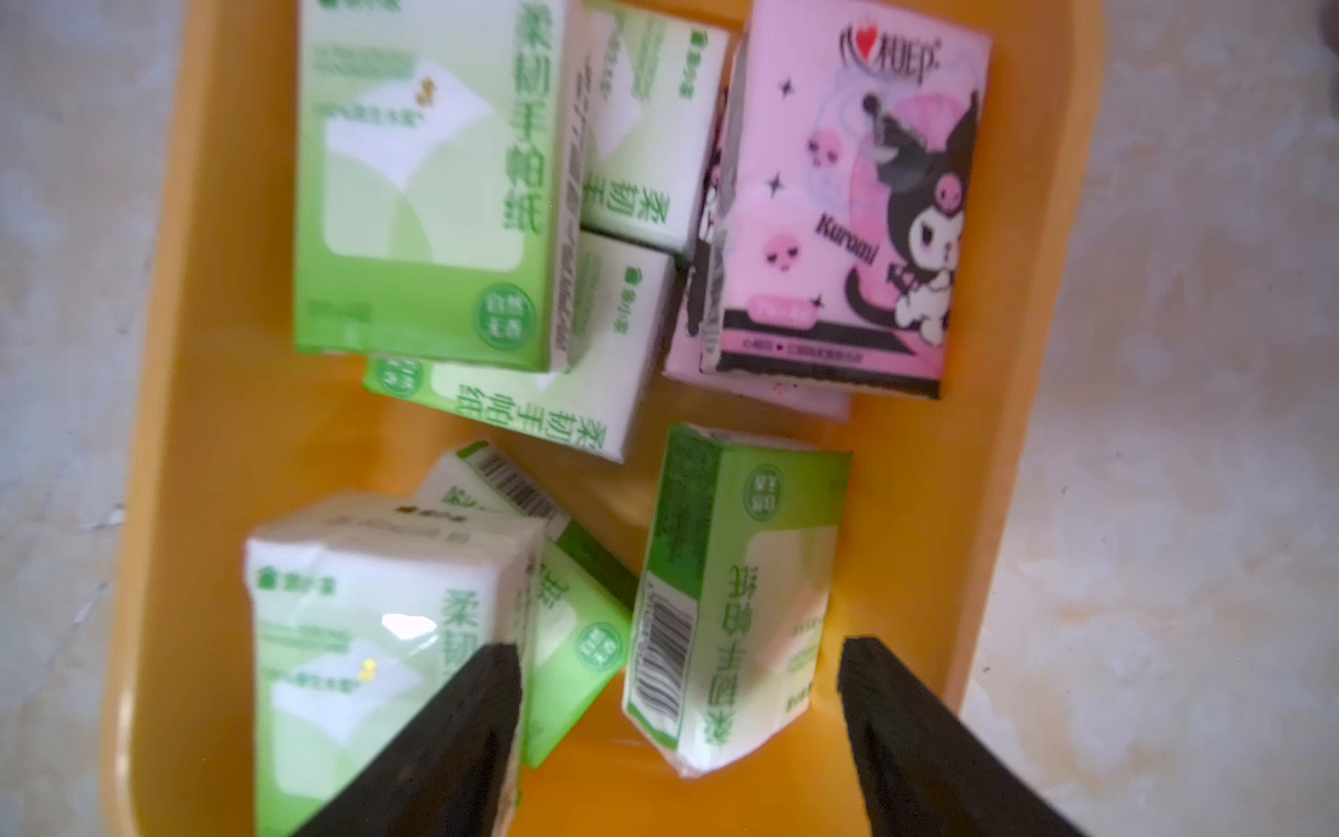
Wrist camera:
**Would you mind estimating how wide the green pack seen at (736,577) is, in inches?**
Around 2.1 in, I'd say.

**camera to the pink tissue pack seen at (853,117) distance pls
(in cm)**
9.7 cm.

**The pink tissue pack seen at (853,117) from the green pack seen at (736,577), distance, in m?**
Approximately 0.098 m.

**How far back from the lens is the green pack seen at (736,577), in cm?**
About 11.3 cm.

